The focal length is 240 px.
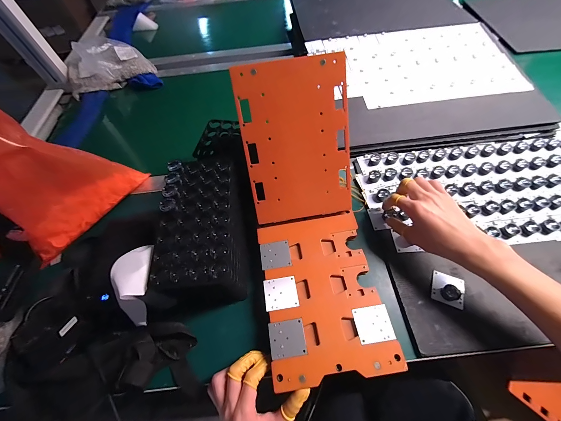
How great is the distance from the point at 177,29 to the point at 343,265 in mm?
1191

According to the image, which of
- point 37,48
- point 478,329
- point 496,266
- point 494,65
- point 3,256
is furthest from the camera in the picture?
point 37,48

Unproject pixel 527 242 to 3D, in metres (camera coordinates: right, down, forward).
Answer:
(0.415, 0.053, 0.400)

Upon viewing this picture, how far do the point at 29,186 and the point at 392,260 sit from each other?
1.895ft

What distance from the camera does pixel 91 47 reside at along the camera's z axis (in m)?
0.66

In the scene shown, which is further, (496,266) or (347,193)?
(347,193)

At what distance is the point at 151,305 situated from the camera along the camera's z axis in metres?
0.34

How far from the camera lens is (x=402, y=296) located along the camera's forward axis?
0.37 m

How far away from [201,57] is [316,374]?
2.933 ft

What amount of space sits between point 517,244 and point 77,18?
2.55 m

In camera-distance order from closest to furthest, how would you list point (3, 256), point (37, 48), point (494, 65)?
point (3, 256), point (494, 65), point (37, 48)

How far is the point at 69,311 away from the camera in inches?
13.64

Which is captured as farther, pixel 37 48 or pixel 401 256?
pixel 37 48

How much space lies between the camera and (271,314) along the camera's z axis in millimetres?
339

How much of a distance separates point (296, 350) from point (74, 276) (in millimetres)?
380

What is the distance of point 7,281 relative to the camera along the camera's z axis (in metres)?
0.40

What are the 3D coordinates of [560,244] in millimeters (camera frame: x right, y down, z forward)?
(458, 56, 389)

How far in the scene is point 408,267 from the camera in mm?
391

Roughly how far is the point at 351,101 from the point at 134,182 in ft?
1.66

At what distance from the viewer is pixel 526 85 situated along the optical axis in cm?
52.1

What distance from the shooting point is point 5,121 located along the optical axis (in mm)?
333

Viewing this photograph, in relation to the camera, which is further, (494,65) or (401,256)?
(494,65)

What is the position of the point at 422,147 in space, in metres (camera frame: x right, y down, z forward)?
(0.299, -0.133, 0.503)
